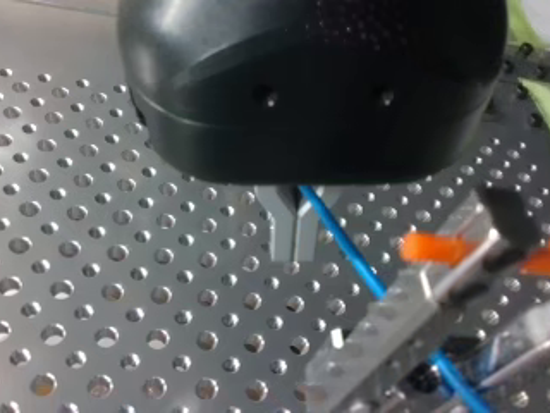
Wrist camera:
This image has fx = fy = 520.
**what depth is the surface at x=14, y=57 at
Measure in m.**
The depth is 0.289 m.

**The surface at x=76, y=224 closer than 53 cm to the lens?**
Yes.

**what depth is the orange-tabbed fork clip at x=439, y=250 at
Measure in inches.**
Roughly 2.3 in.

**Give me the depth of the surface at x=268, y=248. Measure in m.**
I'd say 0.253 m.

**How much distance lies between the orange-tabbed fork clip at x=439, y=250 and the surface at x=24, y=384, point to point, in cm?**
I get 17.9 cm.

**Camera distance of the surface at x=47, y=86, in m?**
It's about 0.281 m away.

